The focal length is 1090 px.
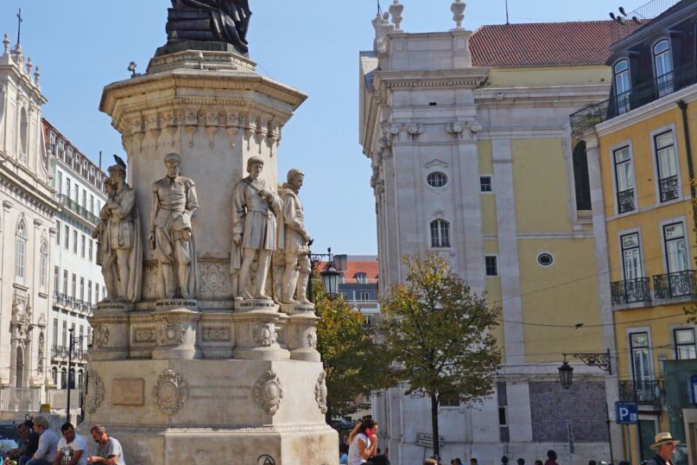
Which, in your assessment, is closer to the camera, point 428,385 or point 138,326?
point 138,326

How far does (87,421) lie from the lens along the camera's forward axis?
41.0 feet

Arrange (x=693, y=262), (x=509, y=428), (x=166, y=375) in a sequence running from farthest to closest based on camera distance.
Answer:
(x=509, y=428) > (x=693, y=262) > (x=166, y=375)

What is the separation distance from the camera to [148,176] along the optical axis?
13.2 meters

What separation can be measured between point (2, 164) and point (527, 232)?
25.5m

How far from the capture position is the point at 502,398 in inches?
1959

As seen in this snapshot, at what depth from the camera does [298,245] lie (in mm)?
13153

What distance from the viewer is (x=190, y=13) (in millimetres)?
14006

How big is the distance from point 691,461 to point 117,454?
543 inches

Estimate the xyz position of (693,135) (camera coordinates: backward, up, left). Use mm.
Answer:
(-33039, 2854, -9646)

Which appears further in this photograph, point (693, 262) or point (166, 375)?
point (693, 262)

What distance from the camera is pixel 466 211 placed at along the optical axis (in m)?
51.6

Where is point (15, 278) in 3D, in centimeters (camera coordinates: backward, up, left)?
(-5739, -259, 1776)

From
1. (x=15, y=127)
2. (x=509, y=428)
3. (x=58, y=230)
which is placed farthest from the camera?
(x=58, y=230)

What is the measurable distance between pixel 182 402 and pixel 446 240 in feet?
132

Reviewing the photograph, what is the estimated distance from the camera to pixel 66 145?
75.9m

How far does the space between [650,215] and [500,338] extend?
15.6 m

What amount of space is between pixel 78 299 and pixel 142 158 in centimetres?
6262

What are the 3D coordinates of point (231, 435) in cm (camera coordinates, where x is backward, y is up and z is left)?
(-1194, -215, 126)

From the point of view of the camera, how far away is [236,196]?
12.8 m

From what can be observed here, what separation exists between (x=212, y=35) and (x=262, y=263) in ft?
10.5

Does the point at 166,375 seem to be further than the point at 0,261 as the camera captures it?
No

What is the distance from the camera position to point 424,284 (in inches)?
1525
